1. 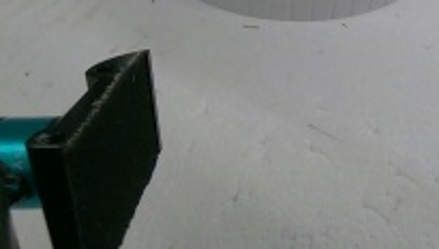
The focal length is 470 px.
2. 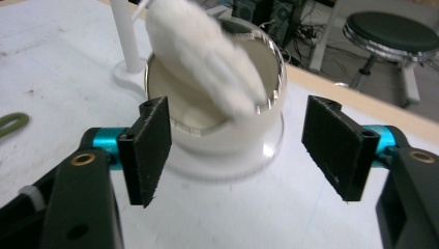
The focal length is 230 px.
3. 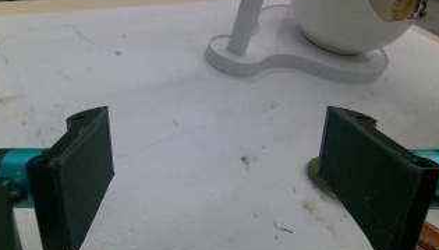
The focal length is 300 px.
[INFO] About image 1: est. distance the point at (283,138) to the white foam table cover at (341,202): 3.4 cm
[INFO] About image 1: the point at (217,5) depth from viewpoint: 23.1 cm
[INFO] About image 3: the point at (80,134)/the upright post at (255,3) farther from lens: The upright post at (255,3)
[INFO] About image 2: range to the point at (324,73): 146.5 cm
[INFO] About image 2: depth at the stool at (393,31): 75.7 cm
